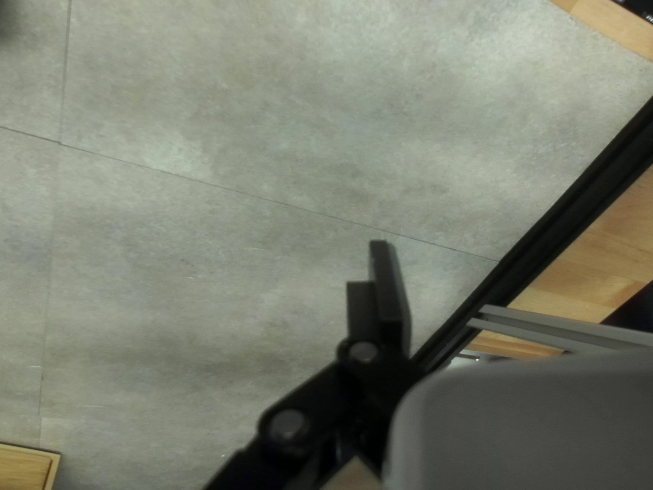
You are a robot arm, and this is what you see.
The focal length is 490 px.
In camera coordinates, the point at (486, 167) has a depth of 12.2 in.
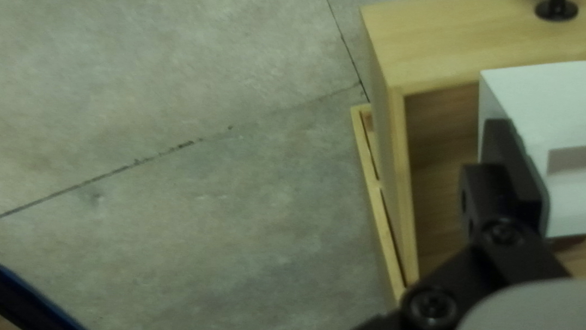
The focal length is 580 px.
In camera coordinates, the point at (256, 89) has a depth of 15.2 in.
